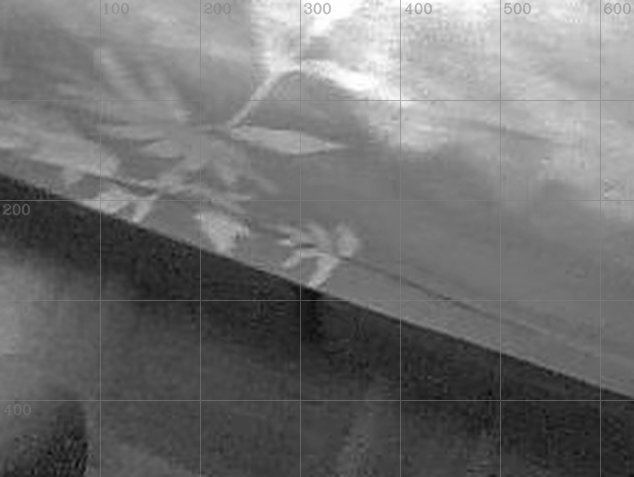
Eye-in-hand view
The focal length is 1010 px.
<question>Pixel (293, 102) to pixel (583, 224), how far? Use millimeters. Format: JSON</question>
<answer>{"result_mm": 96}</answer>
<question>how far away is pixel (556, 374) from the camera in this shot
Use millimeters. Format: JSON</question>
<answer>{"result_mm": 426}</answer>
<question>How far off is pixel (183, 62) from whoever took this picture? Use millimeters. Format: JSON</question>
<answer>{"result_mm": 314}</answer>
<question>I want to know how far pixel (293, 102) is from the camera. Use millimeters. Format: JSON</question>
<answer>{"result_mm": 309}</answer>
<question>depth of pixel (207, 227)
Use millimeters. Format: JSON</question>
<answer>{"result_mm": 449}</answer>
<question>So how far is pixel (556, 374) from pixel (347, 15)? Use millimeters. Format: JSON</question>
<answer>{"result_mm": 203}</answer>
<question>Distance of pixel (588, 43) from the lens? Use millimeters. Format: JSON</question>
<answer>{"result_mm": 283}</answer>
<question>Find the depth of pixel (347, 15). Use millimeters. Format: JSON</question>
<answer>{"result_mm": 296}</answer>
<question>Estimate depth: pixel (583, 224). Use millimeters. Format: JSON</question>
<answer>{"result_mm": 302}</answer>
